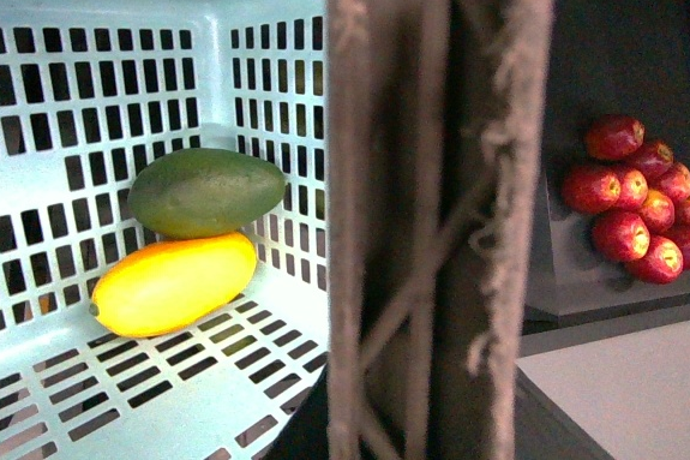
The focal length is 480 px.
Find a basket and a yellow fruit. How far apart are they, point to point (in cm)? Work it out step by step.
Basket: at (147, 18), depth ≈ 29.7 cm
Yellow fruit: at (167, 285), depth ≈ 27.8 cm
Difference across the image ≈ 16.3 cm
Depth difference = 29.7 - 27.8 = 1.9 cm
Distance = sqrt(difference across the image^2 + depth difference^2) = sqrt(16.3^2 + 1.9^2) = 16.4 cm
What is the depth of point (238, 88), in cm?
32.2
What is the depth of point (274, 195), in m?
0.30
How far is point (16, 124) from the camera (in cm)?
26.2
